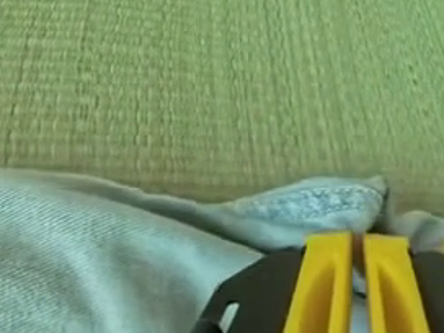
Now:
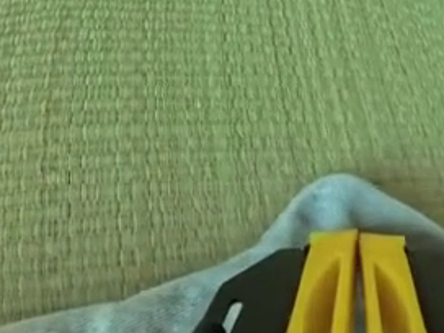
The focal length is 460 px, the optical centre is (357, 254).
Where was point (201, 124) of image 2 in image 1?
[206, 58]
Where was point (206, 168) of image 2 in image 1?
[207, 90]
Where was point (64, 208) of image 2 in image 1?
[92, 101]
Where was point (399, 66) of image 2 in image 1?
[364, 41]
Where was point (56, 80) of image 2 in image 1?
[92, 8]
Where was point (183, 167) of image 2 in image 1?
[189, 86]
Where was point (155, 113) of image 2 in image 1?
[170, 44]
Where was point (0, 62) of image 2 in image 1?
out of view
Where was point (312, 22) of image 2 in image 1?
out of view
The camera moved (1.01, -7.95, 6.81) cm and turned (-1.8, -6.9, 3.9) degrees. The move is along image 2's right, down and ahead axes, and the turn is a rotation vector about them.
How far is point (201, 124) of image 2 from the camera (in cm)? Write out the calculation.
Match in image 1: (206, 58)
Lens distortion: too large to triangulate
Depth ≈ 29.2 cm
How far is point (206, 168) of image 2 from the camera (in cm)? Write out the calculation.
Match in image 1: (207, 90)
Lens distortion: too large to triangulate
Depth ≈ 28.4 cm
